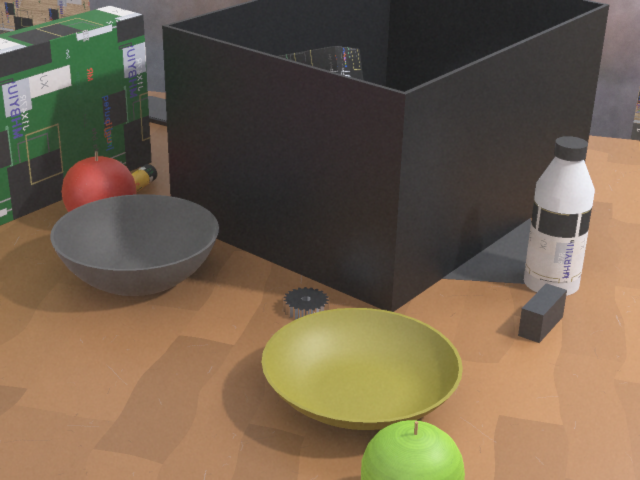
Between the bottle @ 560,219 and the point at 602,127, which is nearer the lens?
The bottle @ 560,219
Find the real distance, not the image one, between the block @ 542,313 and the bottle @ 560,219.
10.2 cm
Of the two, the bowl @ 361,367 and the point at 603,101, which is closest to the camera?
The bowl @ 361,367
